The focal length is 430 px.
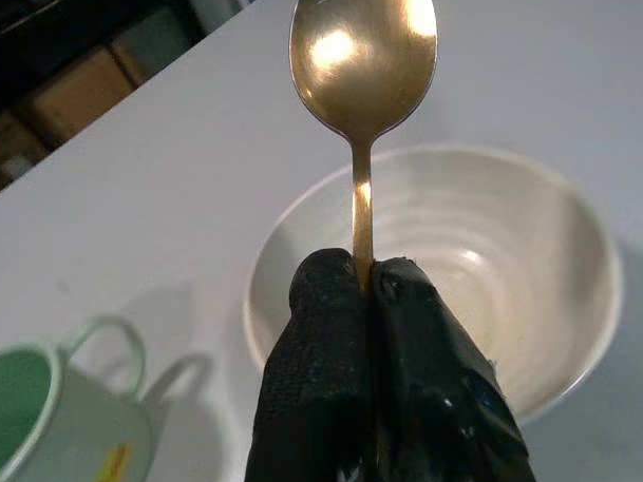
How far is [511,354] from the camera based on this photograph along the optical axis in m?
0.19

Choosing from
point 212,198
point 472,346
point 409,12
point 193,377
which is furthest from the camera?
point 212,198

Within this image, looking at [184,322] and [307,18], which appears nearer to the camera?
[307,18]

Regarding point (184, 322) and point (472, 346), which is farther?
point (184, 322)

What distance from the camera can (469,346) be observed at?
6.5 cm

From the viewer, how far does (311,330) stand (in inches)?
2.64

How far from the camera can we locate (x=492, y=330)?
0.674 ft

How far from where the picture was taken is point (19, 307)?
0.35m

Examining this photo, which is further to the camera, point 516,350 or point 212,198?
point 212,198

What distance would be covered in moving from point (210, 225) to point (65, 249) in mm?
149

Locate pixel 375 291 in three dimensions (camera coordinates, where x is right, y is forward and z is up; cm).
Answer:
(1.0, 8.2, -1.0)

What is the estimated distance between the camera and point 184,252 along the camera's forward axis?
33.1 centimetres

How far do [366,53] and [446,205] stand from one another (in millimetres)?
128

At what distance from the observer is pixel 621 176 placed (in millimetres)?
247

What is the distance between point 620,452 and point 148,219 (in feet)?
1.16

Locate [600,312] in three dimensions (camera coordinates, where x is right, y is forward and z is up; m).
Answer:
(0.103, 0.157, -0.027)

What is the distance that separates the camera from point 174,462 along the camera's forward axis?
8.94 inches

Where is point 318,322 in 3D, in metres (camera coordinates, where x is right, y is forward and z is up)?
(-0.001, 0.069, -0.013)

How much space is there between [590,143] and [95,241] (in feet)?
1.28

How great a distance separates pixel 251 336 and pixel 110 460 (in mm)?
93

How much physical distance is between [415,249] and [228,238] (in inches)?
5.89

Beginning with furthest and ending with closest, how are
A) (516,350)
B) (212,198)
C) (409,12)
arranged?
(212,198), (516,350), (409,12)

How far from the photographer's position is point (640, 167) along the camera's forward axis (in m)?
0.25
